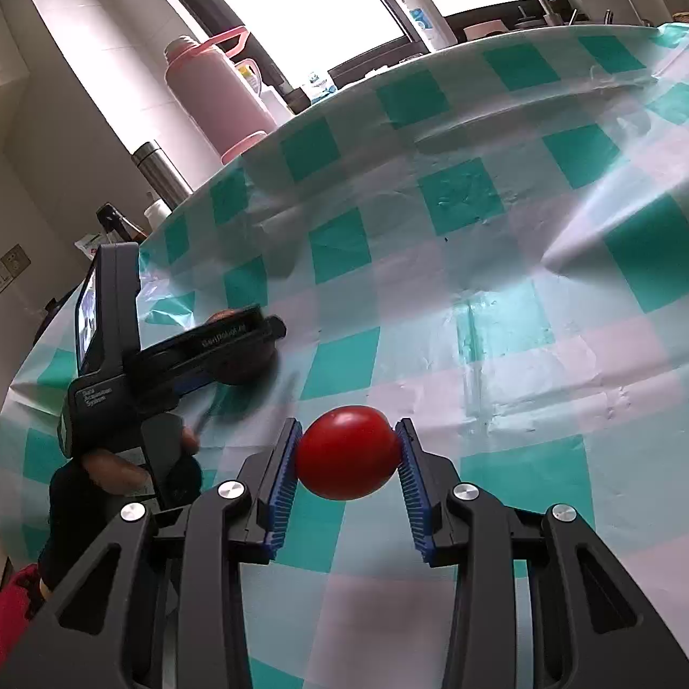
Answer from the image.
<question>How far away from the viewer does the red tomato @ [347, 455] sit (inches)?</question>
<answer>about 3.9 inches</answer>
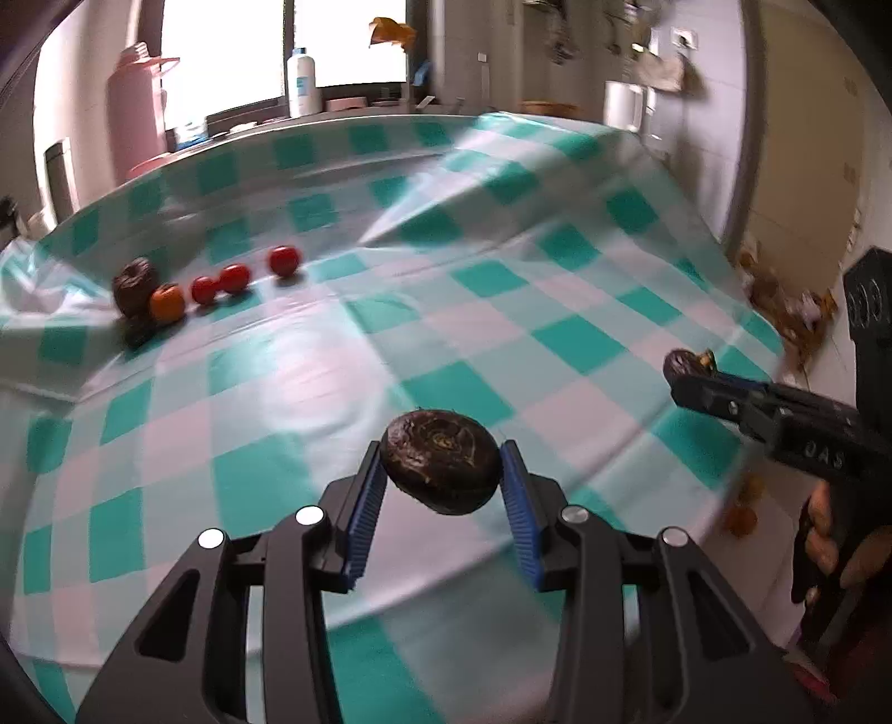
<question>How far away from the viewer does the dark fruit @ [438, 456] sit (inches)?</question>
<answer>about 4.0 inches</answer>
